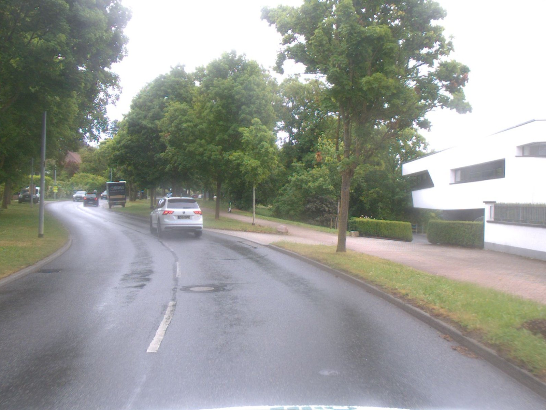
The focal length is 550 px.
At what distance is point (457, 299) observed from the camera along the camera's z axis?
7701mm

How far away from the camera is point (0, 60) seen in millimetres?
17055

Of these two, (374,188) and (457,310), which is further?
(374,188)

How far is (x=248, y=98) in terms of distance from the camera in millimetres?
34736

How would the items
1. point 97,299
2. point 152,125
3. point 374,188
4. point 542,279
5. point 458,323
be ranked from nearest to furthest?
point 458,323 → point 97,299 → point 542,279 → point 152,125 → point 374,188

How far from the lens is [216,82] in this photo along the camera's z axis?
34558 millimetres

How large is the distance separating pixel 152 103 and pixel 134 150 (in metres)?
3.90

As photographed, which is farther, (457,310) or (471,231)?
(471,231)

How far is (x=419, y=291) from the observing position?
8.38m

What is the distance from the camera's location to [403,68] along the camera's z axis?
566 inches

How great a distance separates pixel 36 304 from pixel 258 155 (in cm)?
2950

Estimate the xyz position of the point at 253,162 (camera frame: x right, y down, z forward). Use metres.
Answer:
(-1.11, -2.23, 30.64)

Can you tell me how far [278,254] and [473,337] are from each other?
35.0 feet

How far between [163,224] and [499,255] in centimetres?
1261

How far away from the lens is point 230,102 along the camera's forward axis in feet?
113

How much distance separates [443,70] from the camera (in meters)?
14.1

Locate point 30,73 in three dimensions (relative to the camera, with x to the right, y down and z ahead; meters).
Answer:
(-7.68, -3.97, 17.62)

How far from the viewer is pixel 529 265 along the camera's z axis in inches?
594

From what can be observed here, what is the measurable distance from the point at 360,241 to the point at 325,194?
28.3 metres

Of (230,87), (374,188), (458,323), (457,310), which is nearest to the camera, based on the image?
(458,323)

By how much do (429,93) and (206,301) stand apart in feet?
29.5

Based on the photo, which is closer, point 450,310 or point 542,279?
point 450,310

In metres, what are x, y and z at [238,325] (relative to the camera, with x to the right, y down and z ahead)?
(-0.43, 1.44, 6.93)
